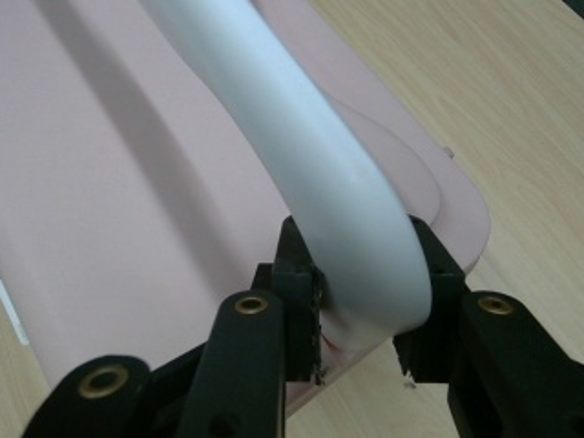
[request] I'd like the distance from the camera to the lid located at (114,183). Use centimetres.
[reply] That's 15.0 centimeters.
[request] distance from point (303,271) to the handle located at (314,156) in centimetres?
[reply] 2.3 centimeters
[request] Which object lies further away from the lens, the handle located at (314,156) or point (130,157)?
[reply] Point (130,157) is further away.
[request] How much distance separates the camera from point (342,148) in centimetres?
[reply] That's 6.9 centimeters.
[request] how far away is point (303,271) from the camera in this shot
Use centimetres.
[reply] That's 7.7 centimeters.
